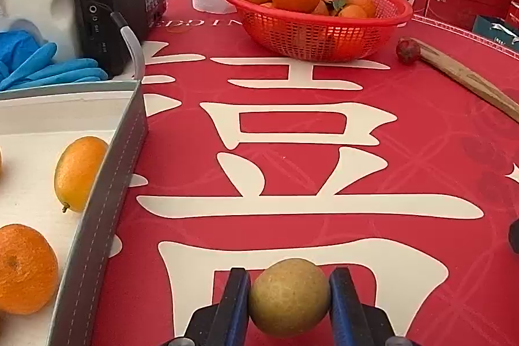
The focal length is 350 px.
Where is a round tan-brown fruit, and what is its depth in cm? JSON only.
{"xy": [288, 297], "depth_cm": 10.3}
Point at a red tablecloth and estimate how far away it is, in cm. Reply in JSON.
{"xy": [412, 119], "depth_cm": 23.9}
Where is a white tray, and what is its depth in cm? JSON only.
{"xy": [7, 119], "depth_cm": 18.9}
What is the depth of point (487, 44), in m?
0.383
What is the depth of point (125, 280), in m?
0.142
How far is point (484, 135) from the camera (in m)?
0.235
